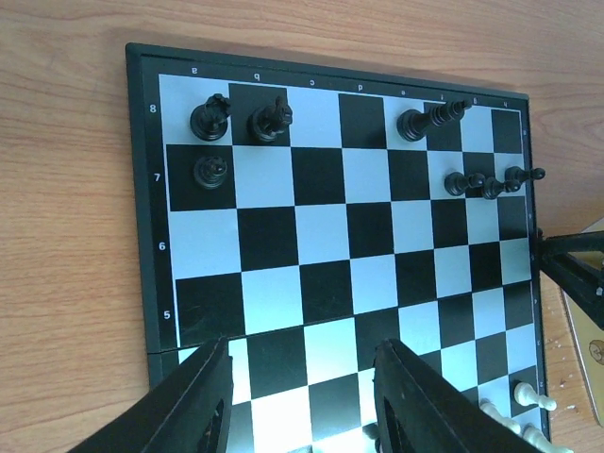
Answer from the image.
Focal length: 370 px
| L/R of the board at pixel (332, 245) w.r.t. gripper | right |
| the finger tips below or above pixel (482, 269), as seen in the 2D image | below |
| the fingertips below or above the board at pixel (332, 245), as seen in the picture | below |
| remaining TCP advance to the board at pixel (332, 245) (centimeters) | 11 |
